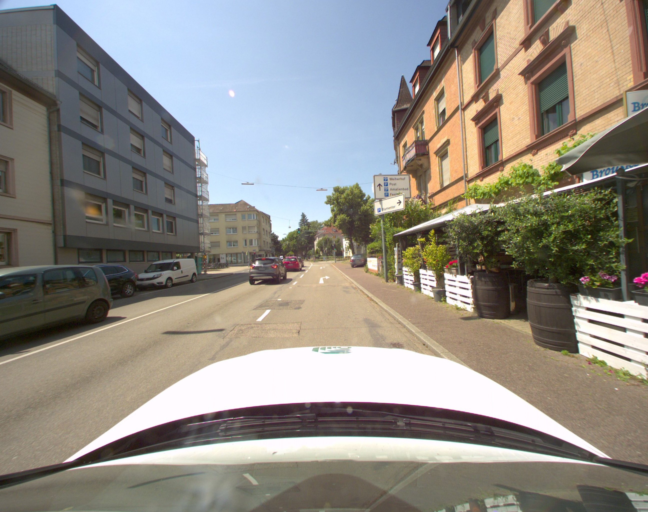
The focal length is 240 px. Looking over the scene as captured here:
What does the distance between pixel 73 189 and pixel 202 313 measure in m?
12.4

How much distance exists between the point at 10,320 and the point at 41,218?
10661 mm

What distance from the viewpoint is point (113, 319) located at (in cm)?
689

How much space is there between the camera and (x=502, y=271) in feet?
16.9

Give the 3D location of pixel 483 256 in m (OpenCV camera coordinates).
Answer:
(3.17, 0.04, 4.98)

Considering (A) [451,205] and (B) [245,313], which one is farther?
(A) [451,205]

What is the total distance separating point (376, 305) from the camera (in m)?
7.36

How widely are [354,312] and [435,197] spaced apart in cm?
1112

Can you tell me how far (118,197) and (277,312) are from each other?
1595cm

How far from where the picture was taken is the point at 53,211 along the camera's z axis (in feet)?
39.9

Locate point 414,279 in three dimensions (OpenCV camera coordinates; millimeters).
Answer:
(3191, 928, 9045)

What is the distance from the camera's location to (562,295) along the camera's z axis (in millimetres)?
3279

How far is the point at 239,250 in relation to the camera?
178ft

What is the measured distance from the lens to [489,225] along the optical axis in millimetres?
4709

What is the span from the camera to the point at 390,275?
12.5m

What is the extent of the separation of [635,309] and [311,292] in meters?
8.76

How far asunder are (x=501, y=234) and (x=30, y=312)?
909 cm

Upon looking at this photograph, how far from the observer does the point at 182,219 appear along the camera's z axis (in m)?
22.8

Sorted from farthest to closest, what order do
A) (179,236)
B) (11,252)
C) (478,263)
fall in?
(179,236) → (11,252) → (478,263)

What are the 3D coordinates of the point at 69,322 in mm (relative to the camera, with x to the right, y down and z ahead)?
(-6183, 1592, 5796)

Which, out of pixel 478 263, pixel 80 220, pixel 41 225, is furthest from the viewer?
pixel 80 220

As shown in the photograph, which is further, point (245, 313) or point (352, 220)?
point (352, 220)
